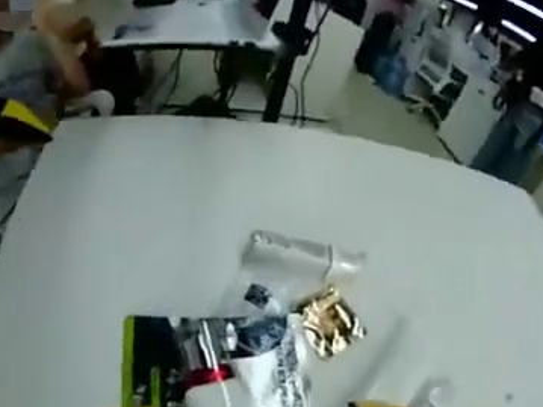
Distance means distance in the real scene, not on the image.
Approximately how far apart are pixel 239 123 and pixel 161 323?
1.145ft

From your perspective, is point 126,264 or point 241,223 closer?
point 126,264

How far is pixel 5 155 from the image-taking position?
540 millimetres

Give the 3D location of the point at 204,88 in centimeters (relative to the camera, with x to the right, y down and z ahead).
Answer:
(-41.2, -75.4, 192.3)

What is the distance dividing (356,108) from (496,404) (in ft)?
8.194

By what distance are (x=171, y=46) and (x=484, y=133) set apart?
2.548 m

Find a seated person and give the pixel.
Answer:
[18, 40]

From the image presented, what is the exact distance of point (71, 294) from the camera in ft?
0.787

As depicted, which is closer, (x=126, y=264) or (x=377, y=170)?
(x=126, y=264)

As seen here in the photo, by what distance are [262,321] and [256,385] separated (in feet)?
0.195

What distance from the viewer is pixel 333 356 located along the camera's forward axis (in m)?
0.263

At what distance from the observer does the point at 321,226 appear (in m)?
0.378

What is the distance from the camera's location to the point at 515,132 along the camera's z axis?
179.7 centimetres

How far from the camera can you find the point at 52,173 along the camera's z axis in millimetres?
338

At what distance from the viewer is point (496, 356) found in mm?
305

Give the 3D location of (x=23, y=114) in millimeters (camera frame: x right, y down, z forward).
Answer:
(-175, -76, 172)

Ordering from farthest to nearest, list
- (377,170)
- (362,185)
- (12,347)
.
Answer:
(377,170)
(362,185)
(12,347)

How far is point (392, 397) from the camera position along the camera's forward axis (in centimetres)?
22.3
